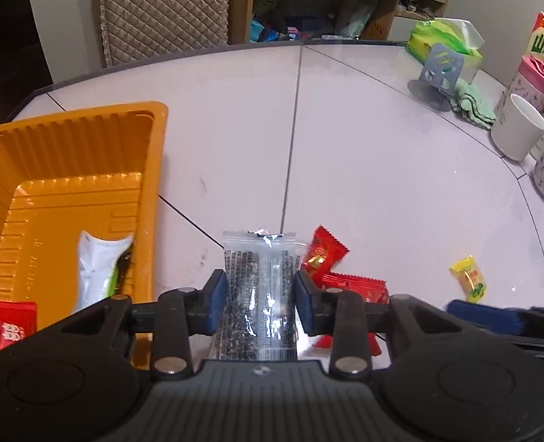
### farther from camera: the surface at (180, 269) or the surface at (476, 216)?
the surface at (476, 216)

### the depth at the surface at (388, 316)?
3.6 in

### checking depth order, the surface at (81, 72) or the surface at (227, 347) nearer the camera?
the surface at (227, 347)

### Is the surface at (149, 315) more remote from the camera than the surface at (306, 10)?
no

